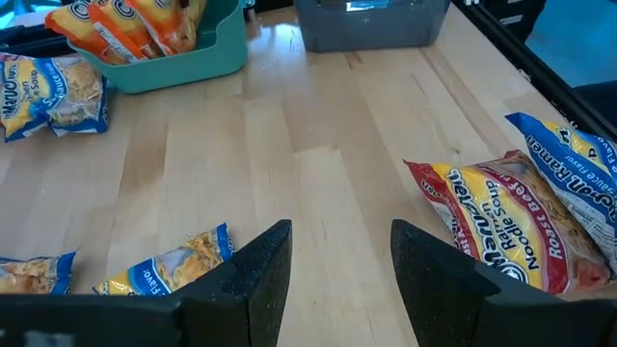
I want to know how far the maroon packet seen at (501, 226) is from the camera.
The maroon packet seen at (501, 226) sits about 219 millimetres away.
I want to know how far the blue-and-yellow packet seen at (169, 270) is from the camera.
The blue-and-yellow packet seen at (169, 270) sits about 237 millimetres away.
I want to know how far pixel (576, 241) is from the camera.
Pixel (576, 241) sits about 216 millimetres away.
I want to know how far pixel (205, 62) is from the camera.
Pixel (205, 62) sits about 389 millimetres away.
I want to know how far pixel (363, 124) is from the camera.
Pixel (363, 124) sits about 343 millimetres away.
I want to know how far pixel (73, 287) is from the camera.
Pixel (73, 287) sits about 269 millimetres away.
